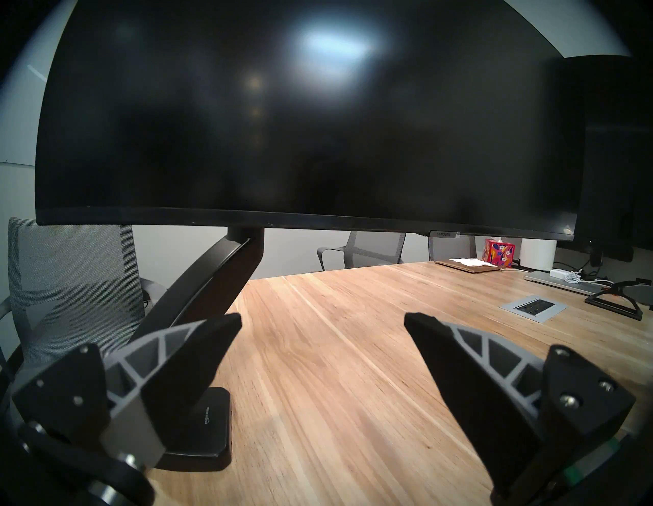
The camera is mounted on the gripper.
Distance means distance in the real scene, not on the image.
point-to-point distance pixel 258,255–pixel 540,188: 42.8 centimeters.
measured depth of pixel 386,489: 18.1 centimeters.
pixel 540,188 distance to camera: 33.5 centimeters.
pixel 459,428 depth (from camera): 24.7 centimeters.
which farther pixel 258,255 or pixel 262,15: Pixel 258,255.
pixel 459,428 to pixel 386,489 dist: 11.9 centimeters.
